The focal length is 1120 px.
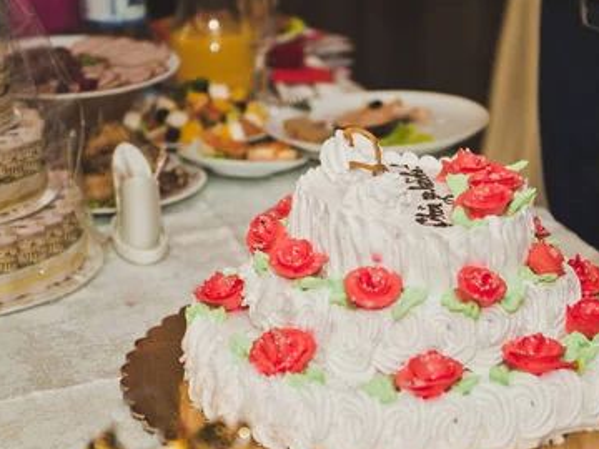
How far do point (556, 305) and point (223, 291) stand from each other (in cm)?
45

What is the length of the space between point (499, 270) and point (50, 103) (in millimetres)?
1017

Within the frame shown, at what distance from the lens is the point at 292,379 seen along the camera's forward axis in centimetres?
136

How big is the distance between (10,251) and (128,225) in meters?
0.25

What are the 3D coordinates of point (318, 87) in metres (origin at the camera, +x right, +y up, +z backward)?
(0.05, 0.38, -3.10)

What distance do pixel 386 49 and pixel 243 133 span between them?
302 cm

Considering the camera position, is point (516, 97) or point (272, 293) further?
point (516, 97)

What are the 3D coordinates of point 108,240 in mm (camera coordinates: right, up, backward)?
(-367, -31, -2175)

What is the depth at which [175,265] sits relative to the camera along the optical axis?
2.10m

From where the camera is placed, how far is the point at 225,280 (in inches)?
62.3

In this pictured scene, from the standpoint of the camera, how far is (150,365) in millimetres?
1626

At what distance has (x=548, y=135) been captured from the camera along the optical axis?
2.88 m

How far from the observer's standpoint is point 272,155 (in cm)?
248

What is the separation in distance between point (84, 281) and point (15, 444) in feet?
1.77

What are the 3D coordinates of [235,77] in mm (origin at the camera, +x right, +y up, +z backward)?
(-168, 387, -2959)

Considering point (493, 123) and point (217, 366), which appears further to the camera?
point (493, 123)

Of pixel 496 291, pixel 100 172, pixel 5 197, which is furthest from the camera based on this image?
pixel 100 172

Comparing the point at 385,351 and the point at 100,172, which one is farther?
the point at 100,172

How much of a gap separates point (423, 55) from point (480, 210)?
394 cm

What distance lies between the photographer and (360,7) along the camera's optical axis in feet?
18.3

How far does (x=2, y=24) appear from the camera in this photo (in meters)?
1.96

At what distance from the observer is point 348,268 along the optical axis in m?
1.43

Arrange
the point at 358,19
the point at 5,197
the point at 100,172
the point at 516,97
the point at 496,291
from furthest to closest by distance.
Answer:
1. the point at 358,19
2. the point at 516,97
3. the point at 100,172
4. the point at 5,197
5. the point at 496,291
